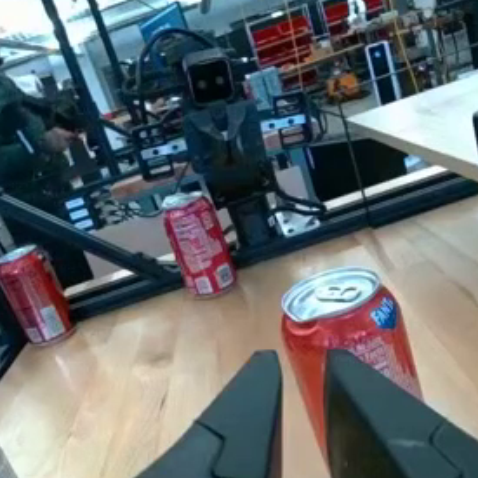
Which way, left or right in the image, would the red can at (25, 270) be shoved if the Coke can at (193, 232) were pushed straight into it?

left

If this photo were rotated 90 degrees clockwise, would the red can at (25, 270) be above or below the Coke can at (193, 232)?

above

